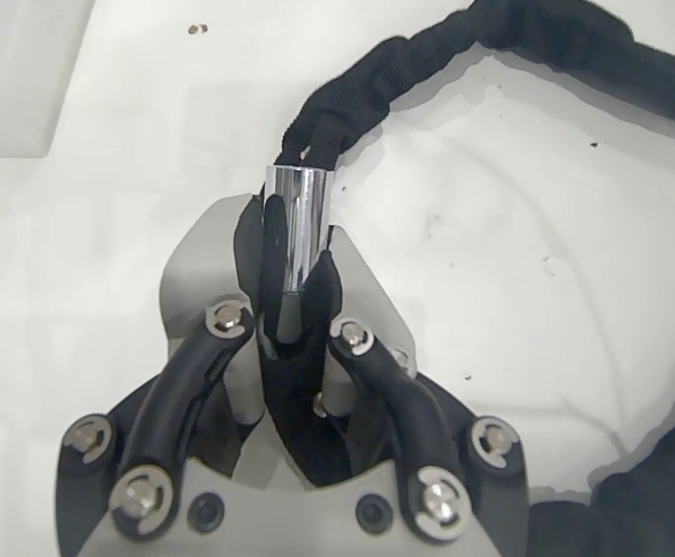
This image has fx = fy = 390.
How far from the camera would you say the short shiny silver metal tube at pixel (299,215) is (centimetres)? Number only.
Answer:
11.1
Distance to the spot at pixel (271,362) exceeds distance to the spot at pixel (230,283) by how much (centimetres)? Number only.
Answer:
2.2
Is the spot at pixel (294,234) more in the foreground than the spot at pixel (462,242)?
Answer:
yes
From this vantage point, how far off is the spot at pixel (207,309) (centimetres)? Number only.
Answer:
8.5
What is the distance between the camera and the spot at pixel (57,348) (centimetres)? Number only.
Answer:
13.7
distance from camera to the spot at pixel (439,193) (centimetres)? Number only.
Answer:
14.8
